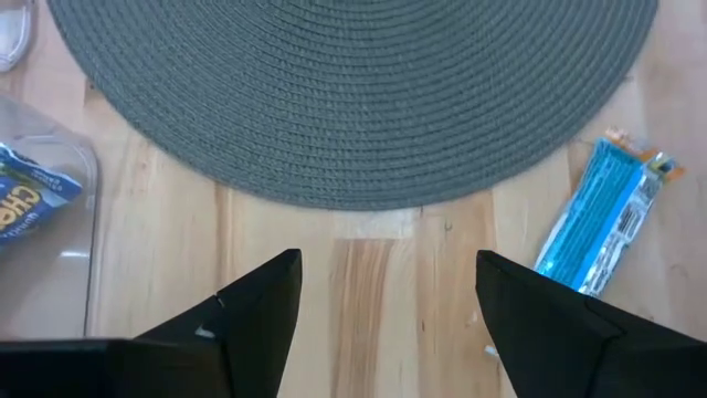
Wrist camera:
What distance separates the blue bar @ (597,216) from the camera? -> About 17.9cm
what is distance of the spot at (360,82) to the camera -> About 19.6cm
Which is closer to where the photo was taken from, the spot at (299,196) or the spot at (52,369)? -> The spot at (52,369)
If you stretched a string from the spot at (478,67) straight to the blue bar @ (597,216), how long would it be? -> About 10.0cm
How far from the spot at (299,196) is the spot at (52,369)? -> About 15.3cm
